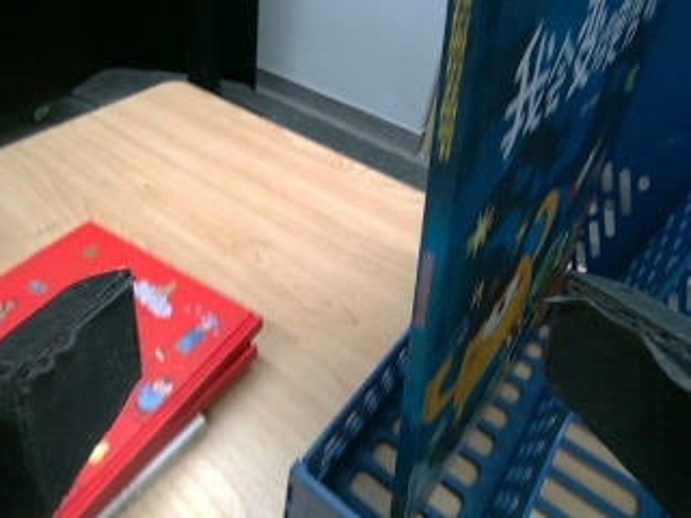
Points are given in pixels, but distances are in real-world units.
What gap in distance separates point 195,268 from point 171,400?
0.144 m

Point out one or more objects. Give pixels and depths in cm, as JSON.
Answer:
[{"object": "rack", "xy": [353, 475], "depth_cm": 27.9}, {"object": "blue picture book", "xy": [512, 216], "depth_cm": 17.5}]

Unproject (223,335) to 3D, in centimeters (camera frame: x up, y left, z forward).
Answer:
(-4.9, 7.9, 29.5)

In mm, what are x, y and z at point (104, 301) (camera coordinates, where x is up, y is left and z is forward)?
(-7, 40, 74)

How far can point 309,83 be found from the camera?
1.759 metres

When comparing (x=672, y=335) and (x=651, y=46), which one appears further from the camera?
(x=651, y=46)

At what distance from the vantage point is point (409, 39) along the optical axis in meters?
1.461

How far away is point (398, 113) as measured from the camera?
162.7cm

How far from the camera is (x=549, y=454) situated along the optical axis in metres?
0.210

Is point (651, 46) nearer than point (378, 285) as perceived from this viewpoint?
Yes

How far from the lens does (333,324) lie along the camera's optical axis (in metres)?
0.361

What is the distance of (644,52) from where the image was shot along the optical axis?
259mm

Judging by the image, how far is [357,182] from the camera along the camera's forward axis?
0.497 m

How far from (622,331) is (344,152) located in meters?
1.601

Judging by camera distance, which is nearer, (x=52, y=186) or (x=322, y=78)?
(x=52, y=186)

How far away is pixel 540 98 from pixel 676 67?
16.8cm

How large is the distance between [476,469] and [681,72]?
0.250 metres

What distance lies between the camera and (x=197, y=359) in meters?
0.280
